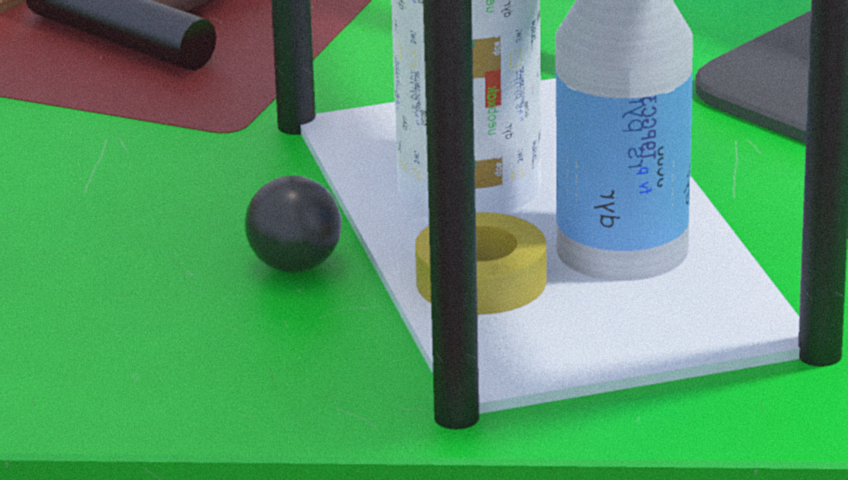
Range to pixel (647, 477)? 1.26 m
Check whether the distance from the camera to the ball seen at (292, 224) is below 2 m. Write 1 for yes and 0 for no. 1
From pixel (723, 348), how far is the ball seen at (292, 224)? 0.20 m
